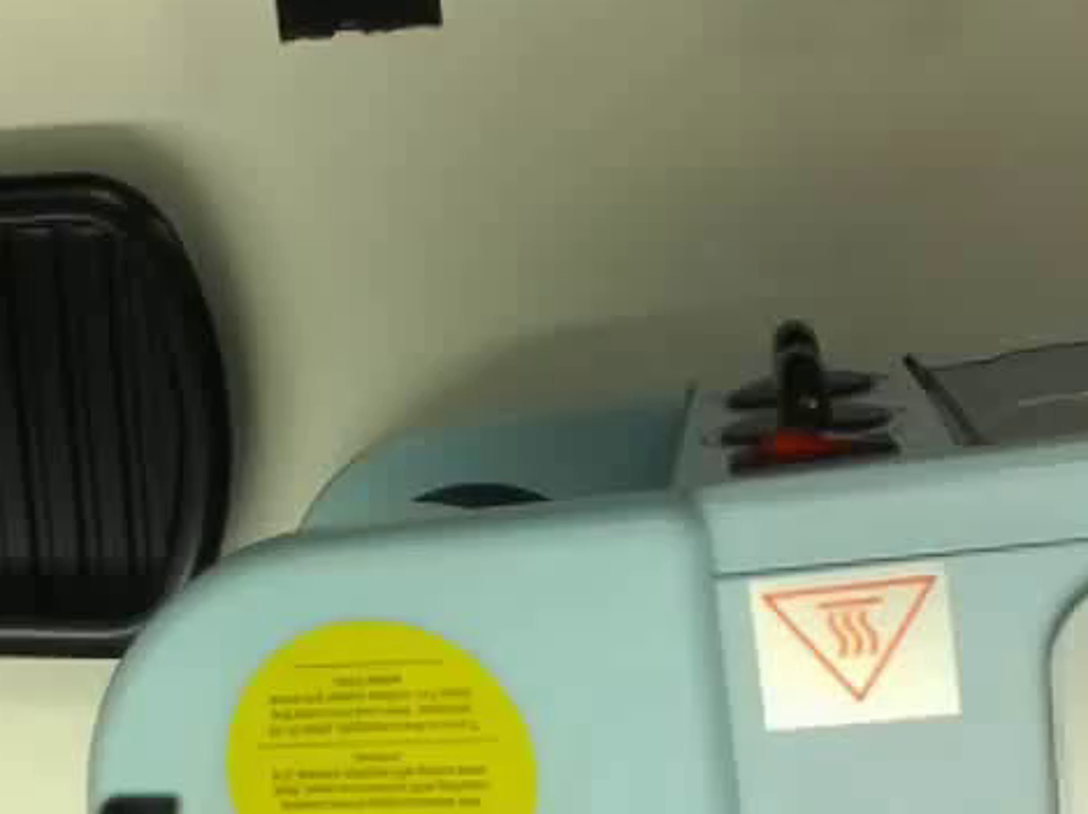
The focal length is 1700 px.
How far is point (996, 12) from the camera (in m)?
0.464
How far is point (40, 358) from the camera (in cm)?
56.4
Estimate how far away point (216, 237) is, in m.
0.539
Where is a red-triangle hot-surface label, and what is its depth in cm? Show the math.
Position in the image: (859, 648)
Edge pixels: (754, 658), (955, 639)
Apparent size = √((955 - 754)² + (658 - 639)²) = 202 px
Actual size ≈ 3.6 cm
Distance from the camera = focal length · actual size / apparent size = 1700 · 3.6 / 202 = 30.3 cm
